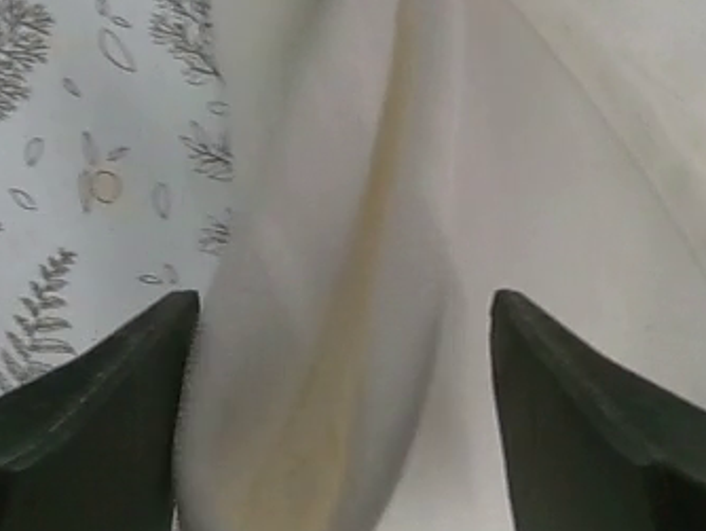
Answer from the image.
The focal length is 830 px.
(1) What distance is the spot at pixel x=430, y=485 from the camera at (mm)?
Solution: ~203 millimeters
(2) What's the z-distance of the spot at pixel x=311, y=265 from the camera (mm)?
Solution: ~172 millimeters
(3) Distance of the spot at pixel x=675, y=333 relative to the spot at pixel x=246, y=176 (mm)?
Solution: ~104 millimeters
(4) Which of these two is further from the camera: the spot at pixel x=214, y=115, the spot at pixel x=502, y=350?
Solution: the spot at pixel x=214, y=115
(5) What's the spatial distance between the spot at pixel x=643, y=180 and the spot at pixel x=502, y=350 (mm)?
Solution: ~66 millimeters
(6) For this image, determine the depth of the spot at pixel x=643, y=180. Report lengths in mm.
Solution: ~182 millimeters
(7) From this vantage point, how far off is the spot at pixel x=675, y=333 (mm)?
Solution: ~190 millimeters
